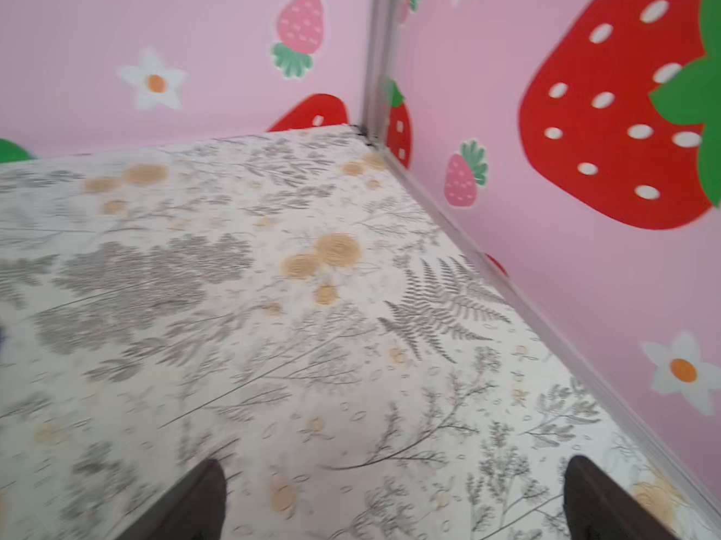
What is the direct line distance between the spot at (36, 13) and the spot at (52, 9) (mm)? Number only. 13
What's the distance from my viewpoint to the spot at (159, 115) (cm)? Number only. 46
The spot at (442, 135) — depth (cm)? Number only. 45
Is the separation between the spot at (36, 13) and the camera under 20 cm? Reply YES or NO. NO
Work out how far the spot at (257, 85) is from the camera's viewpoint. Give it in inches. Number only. 19
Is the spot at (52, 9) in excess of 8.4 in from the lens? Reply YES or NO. YES
